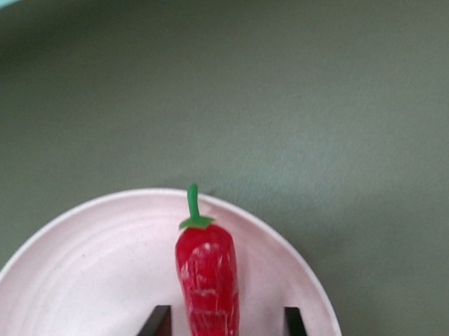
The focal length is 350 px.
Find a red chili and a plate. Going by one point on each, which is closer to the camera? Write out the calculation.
Red chili: pixel (208, 306), depth ~ 16.7 cm
Plate: pixel (78, 287), depth ~ 20.2 cm
Comparison: 16.7 < 20.2
Closer: red chili
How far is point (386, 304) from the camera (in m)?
0.20
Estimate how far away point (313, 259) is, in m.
0.20
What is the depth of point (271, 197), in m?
0.21
